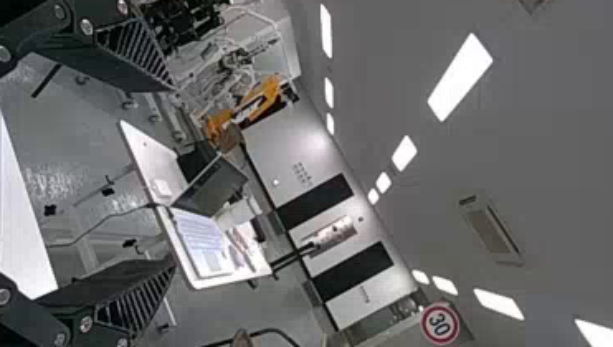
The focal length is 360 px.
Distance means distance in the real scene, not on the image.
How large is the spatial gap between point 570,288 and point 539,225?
0.634 m

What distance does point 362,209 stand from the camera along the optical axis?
9.001 metres

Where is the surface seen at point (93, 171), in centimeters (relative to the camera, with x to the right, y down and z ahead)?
(-136.9, -1.6, 226.6)

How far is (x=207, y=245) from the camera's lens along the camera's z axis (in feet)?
4.100

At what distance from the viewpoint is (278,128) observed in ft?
28.264

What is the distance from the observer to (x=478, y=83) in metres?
2.905

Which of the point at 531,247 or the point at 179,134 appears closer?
the point at 531,247

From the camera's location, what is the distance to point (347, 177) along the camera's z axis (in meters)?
8.922

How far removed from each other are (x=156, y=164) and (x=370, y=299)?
8.706 meters

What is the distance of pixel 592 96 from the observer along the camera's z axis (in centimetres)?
200.0

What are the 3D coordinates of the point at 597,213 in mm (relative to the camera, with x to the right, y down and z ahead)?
(1950, 272, 2425)

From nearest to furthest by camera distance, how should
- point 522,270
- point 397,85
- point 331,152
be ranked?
point 522,270, point 397,85, point 331,152

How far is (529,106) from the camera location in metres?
2.499

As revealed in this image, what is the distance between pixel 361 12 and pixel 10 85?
358.1 centimetres

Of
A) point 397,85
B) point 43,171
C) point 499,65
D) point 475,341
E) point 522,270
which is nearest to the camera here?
point 43,171

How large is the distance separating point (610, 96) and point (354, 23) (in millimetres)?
3282

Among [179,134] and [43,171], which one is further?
[179,134]

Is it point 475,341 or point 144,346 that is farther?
point 475,341

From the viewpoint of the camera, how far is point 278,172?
8.669m

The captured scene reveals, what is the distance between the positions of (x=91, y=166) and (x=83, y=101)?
658 millimetres

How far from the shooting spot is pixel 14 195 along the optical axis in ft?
1.529

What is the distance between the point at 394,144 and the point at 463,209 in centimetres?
171.1

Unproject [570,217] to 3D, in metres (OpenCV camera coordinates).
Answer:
(1.966, 0.326, 2.685)
